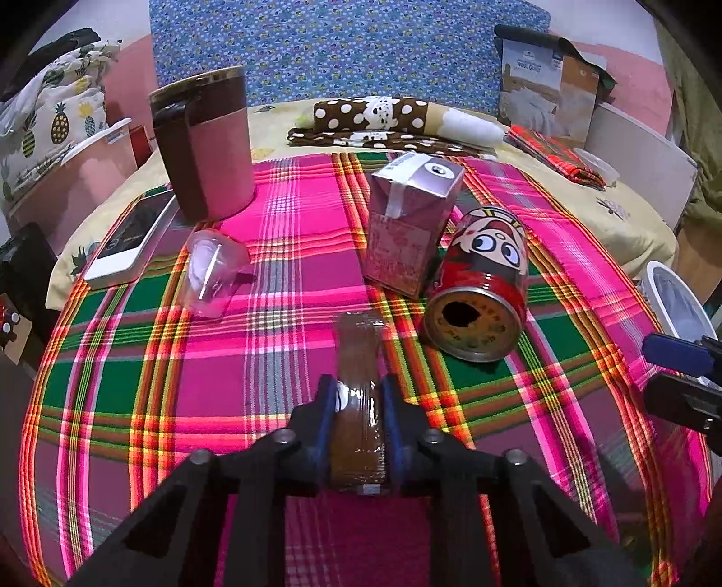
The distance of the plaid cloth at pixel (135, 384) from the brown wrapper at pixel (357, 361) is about thirteen centimetres.
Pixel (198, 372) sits thirteen centimetres from the camera.
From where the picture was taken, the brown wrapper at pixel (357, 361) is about twelve centimetres away.
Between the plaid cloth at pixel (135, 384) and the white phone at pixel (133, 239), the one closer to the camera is the plaid cloth.
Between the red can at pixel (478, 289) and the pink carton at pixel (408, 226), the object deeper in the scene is the pink carton.
